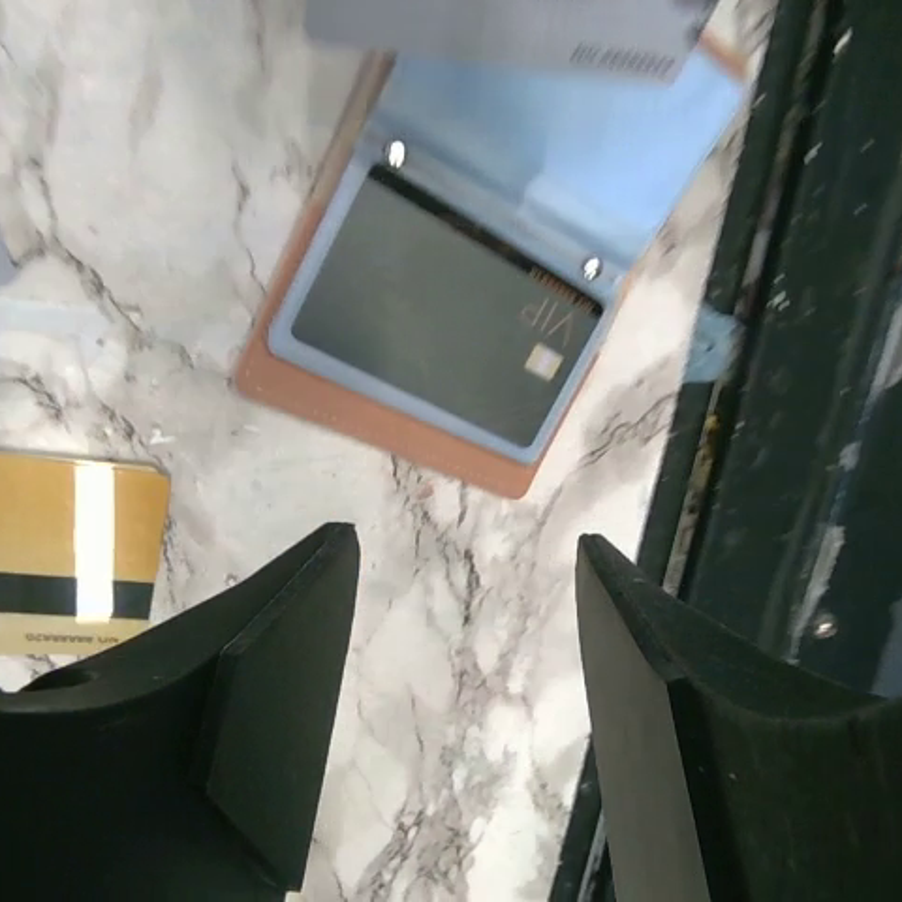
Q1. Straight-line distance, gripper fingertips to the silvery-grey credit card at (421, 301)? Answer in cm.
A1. 9.3cm

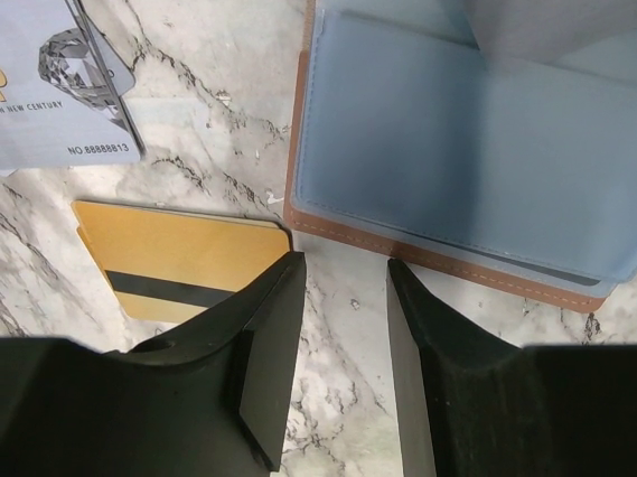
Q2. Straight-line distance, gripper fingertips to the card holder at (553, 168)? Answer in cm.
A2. 7.4cm

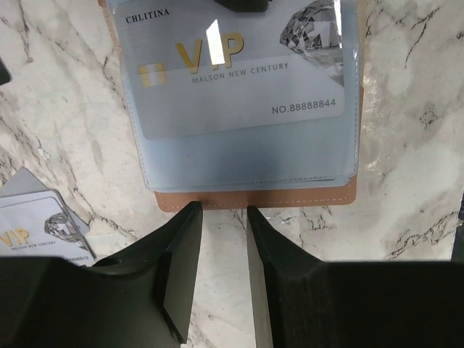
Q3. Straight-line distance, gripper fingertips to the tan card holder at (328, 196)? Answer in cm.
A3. 5.5cm

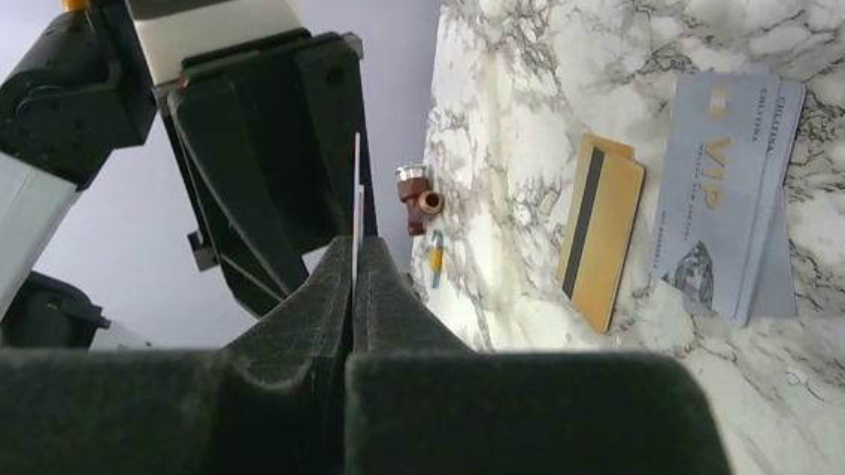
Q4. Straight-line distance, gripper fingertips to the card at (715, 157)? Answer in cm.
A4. 14.9cm

